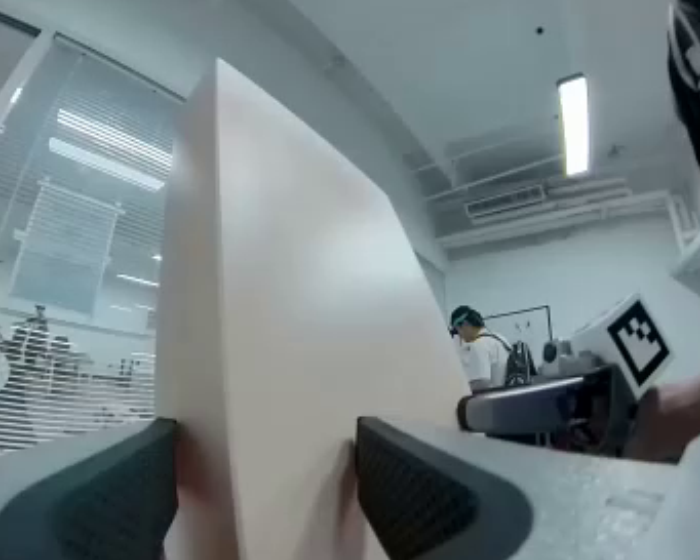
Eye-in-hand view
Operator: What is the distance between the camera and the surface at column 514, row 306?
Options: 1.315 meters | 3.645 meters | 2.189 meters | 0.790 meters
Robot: 3.645 meters
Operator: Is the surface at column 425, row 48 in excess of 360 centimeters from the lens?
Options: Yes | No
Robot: No
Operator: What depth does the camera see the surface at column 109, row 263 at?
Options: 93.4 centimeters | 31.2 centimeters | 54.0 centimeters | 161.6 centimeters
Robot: 93.4 centimeters
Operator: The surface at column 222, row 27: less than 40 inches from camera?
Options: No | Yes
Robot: No
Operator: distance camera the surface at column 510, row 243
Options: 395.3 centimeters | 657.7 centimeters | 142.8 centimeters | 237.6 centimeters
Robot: 395.3 centimeters
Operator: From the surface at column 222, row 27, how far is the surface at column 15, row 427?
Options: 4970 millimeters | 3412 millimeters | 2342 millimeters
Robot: 2342 millimeters
